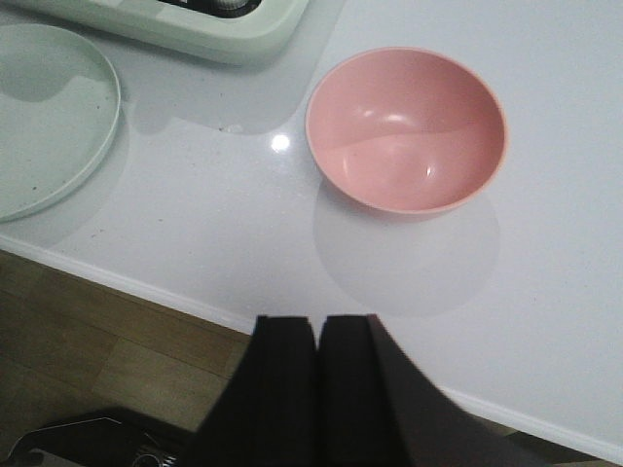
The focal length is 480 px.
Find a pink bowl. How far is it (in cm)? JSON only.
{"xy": [405, 128], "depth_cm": 38.1}
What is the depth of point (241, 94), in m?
0.408
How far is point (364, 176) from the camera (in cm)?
36.5
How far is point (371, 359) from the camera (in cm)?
9.5
